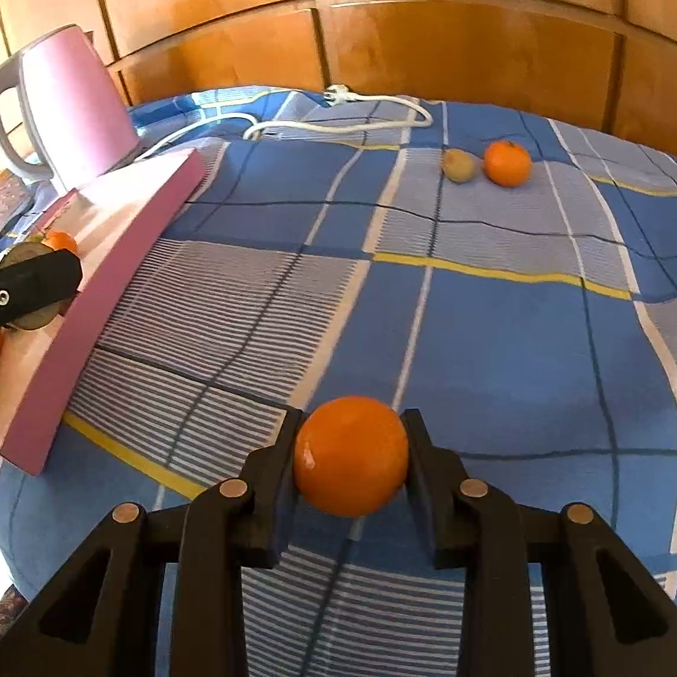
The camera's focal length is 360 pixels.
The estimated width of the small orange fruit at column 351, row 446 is 3.1 cm.
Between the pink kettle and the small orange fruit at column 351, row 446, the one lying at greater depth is the pink kettle.
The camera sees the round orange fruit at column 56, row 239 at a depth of 22.2 cm.
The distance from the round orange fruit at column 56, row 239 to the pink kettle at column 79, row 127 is 21.0 cm.
